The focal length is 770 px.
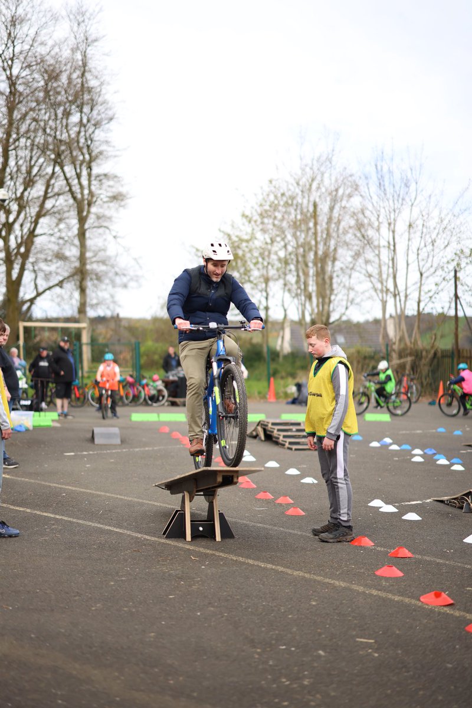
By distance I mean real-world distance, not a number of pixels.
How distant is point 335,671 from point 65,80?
2973cm

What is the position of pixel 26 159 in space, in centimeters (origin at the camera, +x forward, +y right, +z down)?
(2931, -799, -743)

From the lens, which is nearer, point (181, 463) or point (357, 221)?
point (181, 463)

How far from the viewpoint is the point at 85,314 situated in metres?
36.0

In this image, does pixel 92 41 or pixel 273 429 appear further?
pixel 92 41

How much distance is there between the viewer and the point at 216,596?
4695 millimetres

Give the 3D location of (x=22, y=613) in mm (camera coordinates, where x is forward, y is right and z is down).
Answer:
(4305, -1200, 1458)

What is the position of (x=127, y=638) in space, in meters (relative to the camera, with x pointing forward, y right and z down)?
(3.95, -0.56, 1.47)

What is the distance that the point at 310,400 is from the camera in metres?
6.56

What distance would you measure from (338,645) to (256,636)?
427 mm

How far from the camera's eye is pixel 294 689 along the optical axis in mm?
3367

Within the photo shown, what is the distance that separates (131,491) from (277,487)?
1759mm

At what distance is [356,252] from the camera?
124ft

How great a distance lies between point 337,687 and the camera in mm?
3387

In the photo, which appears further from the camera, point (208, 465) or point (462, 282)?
point (462, 282)

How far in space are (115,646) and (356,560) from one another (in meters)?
2.35

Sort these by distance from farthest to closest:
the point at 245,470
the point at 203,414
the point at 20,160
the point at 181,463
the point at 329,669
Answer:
the point at 20,160, the point at 181,463, the point at 203,414, the point at 245,470, the point at 329,669

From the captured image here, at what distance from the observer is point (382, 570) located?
17.2 feet

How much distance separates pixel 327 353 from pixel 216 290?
1.24 metres

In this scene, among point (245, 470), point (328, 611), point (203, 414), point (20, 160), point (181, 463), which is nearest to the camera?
point (328, 611)

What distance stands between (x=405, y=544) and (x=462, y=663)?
2.58 meters

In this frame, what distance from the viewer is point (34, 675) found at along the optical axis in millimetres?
3457

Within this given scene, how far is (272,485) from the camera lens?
940 cm
